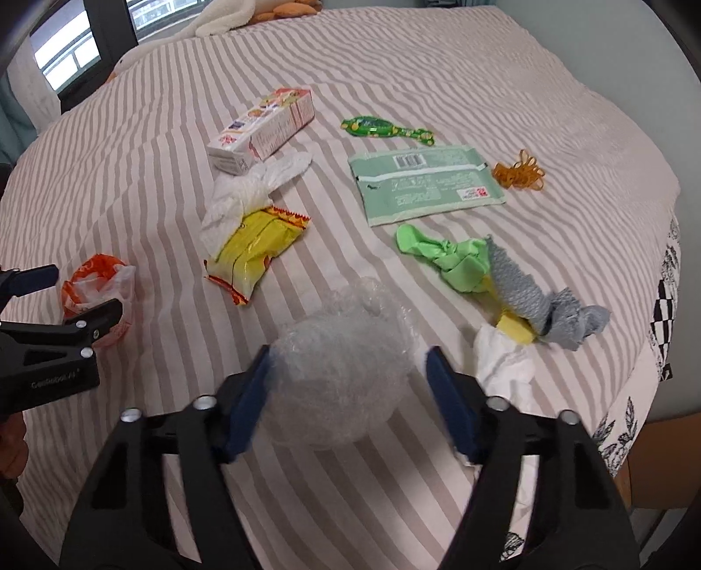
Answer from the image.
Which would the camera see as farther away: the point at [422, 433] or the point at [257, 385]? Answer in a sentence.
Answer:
Comparing how far the point at [422, 433] and the point at [257, 385] are from the camera, the farther is the point at [422, 433].
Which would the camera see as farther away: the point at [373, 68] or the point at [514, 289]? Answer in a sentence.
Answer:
Comparing how far the point at [373, 68] and the point at [514, 289] are from the camera, the farther is the point at [373, 68].
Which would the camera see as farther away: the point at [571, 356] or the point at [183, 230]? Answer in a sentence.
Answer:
Comparing how far the point at [571, 356] and the point at [183, 230] are from the camera, the farther is the point at [183, 230].
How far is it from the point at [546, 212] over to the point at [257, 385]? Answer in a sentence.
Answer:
From the point at [546, 212] to the point at [257, 385] it is 11.5 inches.
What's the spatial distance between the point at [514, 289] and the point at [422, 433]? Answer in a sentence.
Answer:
Measured point to point, the point at [514, 289] and the point at [422, 433] are 3.9 inches apart.
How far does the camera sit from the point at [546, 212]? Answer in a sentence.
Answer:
The photo places the point at [546, 212] at a depth of 8.6 inches.
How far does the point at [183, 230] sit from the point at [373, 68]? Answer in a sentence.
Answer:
In the real scene, the point at [373, 68] and the point at [183, 230] are separated by 15.0 inches, point to point.
